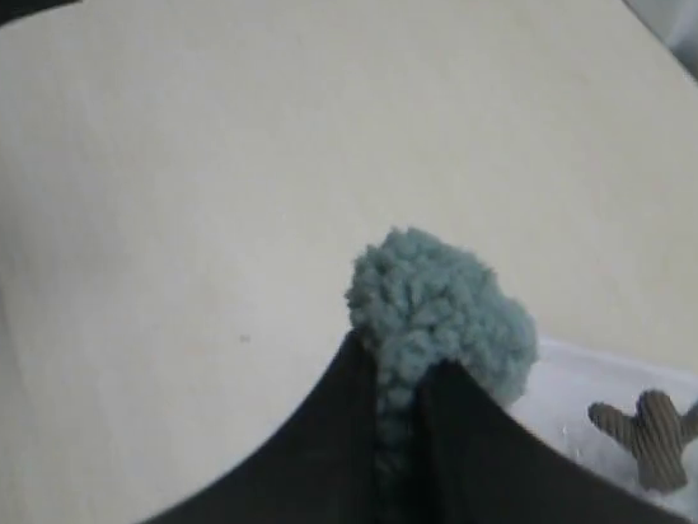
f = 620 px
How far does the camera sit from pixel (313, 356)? 44.8 centimeters
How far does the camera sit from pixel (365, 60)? 58.7 centimeters
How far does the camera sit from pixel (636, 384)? 47.2 centimeters
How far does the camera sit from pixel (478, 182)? 53.8 centimeters
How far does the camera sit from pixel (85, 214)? 47.4 centimeters
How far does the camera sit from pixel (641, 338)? 49.0 centimeters
